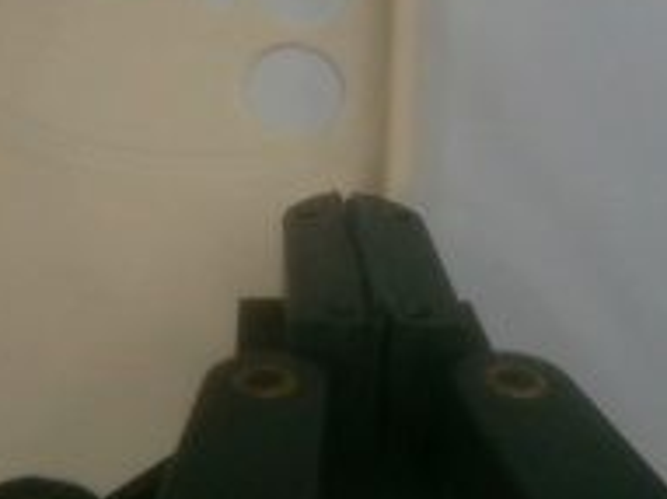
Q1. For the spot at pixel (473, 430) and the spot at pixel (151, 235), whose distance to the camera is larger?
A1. spot at pixel (151, 235)

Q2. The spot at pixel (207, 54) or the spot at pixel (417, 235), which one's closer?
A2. spot at pixel (417, 235)

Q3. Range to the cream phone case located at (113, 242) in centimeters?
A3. 13

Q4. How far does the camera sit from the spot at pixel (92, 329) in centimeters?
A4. 12

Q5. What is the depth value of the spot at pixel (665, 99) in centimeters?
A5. 14

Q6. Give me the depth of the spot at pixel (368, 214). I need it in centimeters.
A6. 10

